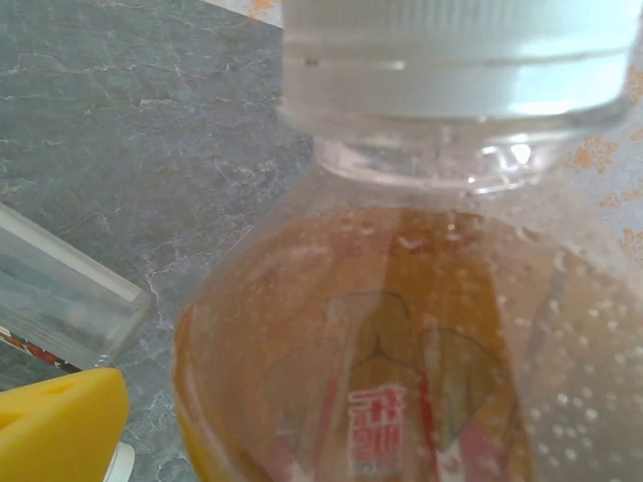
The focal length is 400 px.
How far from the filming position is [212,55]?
445mm

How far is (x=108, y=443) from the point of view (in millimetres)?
87

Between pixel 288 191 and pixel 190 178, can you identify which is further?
pixel 288 191

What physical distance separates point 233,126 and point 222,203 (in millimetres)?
98

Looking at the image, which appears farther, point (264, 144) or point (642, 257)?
point (642, 257)

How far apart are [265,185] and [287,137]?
84mm

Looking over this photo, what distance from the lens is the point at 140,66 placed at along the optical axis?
0.381 metres

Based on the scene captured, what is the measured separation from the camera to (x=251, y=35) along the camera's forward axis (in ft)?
1.637

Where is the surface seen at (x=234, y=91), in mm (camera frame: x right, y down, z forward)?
(-94, -171, 450)

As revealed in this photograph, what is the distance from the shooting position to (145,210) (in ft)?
1.114

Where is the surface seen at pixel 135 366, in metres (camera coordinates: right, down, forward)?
(-0.137, 0.094, 0.297)

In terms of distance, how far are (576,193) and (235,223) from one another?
1.626 feet

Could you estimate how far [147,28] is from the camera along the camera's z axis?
1.312 feet

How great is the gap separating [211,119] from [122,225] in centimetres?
15.6

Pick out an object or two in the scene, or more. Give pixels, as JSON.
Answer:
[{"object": "orange bottle", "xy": [402, 331]}, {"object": "clear bottle", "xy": [61, 302]}]

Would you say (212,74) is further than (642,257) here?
No

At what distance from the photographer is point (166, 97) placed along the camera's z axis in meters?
0.389

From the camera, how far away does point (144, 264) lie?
0.325m
